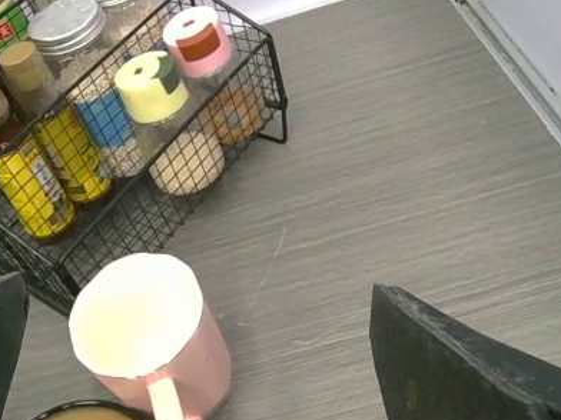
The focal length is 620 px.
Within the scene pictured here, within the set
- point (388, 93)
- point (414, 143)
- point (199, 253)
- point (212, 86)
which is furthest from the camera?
point (388, 93)

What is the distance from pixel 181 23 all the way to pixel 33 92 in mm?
127

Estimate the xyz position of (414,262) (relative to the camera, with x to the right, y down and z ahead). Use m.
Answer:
(0.098, 0.039, 0.477)

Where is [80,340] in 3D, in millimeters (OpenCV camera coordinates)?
(-115, 75, 343)

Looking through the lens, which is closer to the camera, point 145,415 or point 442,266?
point 145,415

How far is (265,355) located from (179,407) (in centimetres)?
12.8

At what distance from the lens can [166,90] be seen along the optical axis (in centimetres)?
44.8

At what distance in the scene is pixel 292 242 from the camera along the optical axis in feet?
1.67

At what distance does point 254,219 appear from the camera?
0.53m

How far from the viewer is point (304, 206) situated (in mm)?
531

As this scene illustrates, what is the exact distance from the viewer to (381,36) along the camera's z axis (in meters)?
0.66

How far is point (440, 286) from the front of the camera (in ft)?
1.51

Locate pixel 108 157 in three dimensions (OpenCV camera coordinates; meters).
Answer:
(-0.146, -0.044, 0.510)

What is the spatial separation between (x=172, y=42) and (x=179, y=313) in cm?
22.6

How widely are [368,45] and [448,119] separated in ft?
0.46

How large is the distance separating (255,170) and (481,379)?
1.577ft

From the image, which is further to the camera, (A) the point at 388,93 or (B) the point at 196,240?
(A) the point at 388,93

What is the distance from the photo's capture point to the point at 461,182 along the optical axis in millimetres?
520

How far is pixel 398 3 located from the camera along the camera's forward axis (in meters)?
0.70

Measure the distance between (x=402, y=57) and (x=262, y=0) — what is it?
198mm

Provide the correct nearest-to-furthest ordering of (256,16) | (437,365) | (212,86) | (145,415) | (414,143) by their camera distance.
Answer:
1. (437,365)
2. (145,415)
3. (212,86)
4. (414,143)
5. (256,16)

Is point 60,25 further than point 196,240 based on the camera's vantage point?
No

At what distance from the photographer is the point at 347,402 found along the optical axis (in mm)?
414
